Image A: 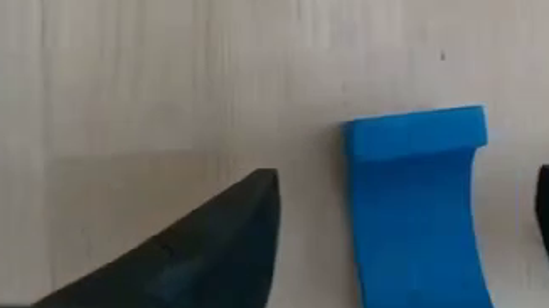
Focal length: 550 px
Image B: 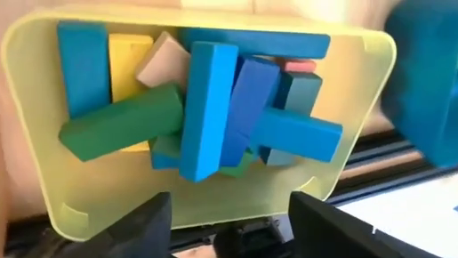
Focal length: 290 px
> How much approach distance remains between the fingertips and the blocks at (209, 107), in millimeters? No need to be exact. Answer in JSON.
{"answer_mm": 45}
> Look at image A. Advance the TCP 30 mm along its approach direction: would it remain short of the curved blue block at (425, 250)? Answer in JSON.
{"answer": false}
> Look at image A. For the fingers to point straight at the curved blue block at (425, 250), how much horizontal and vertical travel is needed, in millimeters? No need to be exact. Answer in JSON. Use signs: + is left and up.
{"left_mm": -7, "up_mm": -22}
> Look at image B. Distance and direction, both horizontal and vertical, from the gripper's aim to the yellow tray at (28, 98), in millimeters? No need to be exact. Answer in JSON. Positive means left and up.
{"left_mm": 85, "up_mm": 38}
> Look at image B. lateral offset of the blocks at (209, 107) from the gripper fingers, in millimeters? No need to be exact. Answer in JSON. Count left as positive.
{"left_mm": 9}
